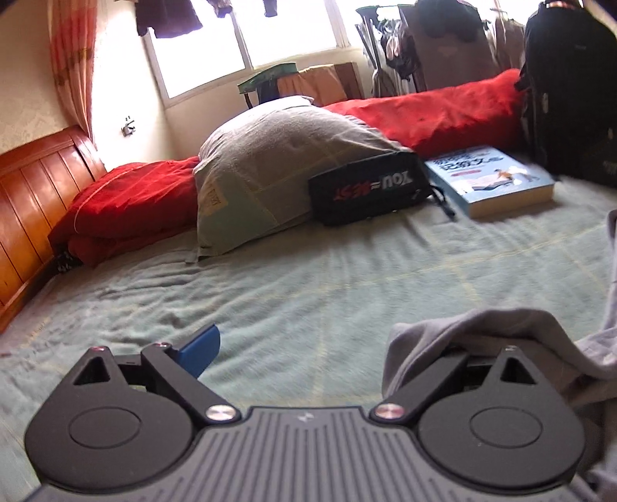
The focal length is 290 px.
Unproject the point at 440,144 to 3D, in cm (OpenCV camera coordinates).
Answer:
(31.1, -26.7, 57.2)

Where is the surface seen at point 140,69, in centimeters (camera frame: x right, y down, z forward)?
(-132.9, -153.5, 164.5)

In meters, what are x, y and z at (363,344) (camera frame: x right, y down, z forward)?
(0.052, 0.076, 0.249)

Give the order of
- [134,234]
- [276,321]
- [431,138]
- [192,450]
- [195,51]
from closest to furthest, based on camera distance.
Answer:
1. [192,450]
2. [276,321]
3. [431,138]
4. [134,234]
5. [195,51]

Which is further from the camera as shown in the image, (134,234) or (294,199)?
(134,234)

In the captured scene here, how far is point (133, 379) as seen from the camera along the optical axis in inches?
3.24

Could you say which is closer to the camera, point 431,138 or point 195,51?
point 431,138

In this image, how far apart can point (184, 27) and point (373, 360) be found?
2113 millimetres

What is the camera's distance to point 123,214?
0.63 meters

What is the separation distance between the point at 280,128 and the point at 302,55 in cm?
180.7

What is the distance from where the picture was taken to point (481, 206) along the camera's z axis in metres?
0.37

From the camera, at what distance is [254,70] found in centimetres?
187.0

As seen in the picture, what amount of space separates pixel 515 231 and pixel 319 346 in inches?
11.83

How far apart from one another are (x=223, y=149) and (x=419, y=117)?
1.686 ft

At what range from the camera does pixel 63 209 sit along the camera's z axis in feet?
2.81

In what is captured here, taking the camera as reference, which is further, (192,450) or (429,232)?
(429,232)

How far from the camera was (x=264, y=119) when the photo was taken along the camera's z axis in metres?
0.62

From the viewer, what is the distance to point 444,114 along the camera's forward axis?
62.1 centimetres

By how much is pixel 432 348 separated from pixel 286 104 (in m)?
0.77

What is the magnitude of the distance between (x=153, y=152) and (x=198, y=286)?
1.90m

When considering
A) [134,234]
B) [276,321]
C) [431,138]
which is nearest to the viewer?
[276,321]

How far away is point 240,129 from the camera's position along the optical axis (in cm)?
64.7

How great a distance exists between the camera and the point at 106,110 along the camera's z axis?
128.3cm
